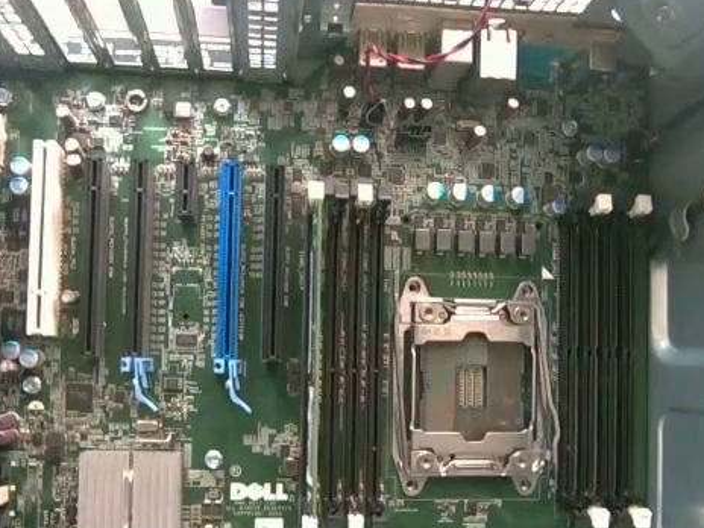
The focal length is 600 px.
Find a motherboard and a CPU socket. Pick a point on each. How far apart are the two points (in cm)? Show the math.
Motherboard: at (275, 301), depth ≈ 27.7 cm
CPU socket: at (468, 407), depth ≈ 28.4 cm
Gap across the image ≈ 10.4 cm
Depth gap = 28.4 - 27.7 = 0.7 cm
Distance = √(gap across the image² + depth gap²) = √(10.4² + 0.7²) = 10.4 cm
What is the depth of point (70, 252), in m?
0.27
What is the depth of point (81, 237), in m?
0.27
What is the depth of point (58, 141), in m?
0.27
